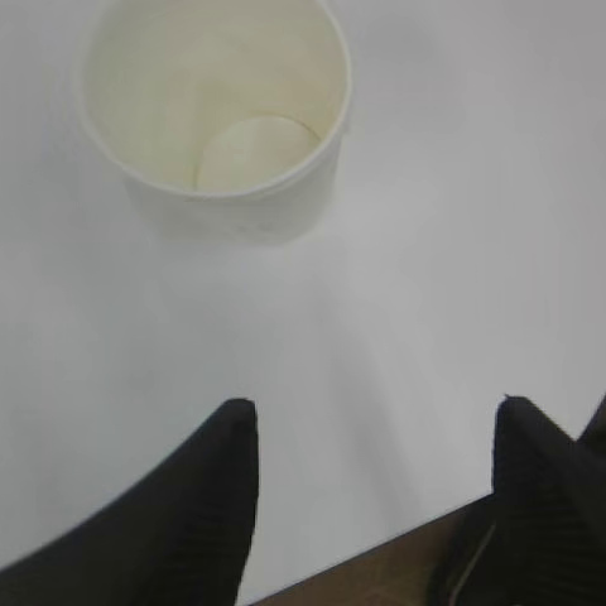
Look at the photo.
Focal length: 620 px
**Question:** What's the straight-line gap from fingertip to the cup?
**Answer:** about 15.5 cm

